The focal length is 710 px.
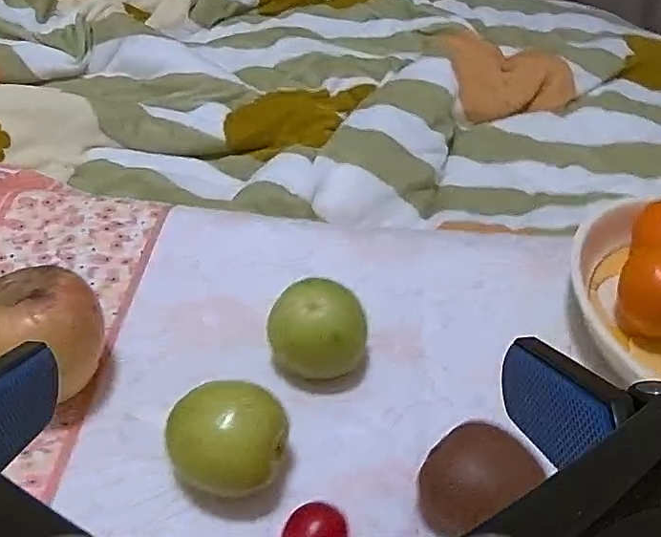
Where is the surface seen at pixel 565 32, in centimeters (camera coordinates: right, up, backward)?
(41.8, 40.3, -116.0)

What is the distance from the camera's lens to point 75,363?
320 millimetres

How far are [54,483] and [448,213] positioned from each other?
1.863ft

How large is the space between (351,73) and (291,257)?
1.975ft

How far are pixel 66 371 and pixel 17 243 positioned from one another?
0.149 m

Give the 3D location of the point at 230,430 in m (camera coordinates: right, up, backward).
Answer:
(-0.041, -0.068, -0.293)

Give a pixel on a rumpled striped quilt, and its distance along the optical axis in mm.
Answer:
(184,75), 929 mm

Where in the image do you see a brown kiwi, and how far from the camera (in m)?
(477,479), 0.294 m

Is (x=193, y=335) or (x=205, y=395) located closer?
(x=205, y=395)

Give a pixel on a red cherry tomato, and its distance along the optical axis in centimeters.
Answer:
[314,526], 28.3 centimeters

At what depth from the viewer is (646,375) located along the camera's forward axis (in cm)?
34.1

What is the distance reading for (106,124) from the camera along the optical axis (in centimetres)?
82.5

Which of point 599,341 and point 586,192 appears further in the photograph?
point 586,192

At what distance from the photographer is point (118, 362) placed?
368mm

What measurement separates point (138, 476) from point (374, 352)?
0.144m

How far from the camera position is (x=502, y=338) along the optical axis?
404 mm

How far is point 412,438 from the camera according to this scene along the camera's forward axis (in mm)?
350

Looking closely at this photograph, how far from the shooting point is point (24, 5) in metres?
0.989

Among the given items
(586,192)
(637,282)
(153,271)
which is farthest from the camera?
(586,192)

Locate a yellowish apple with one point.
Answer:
(34, 329)

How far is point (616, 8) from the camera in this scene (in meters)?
1.471
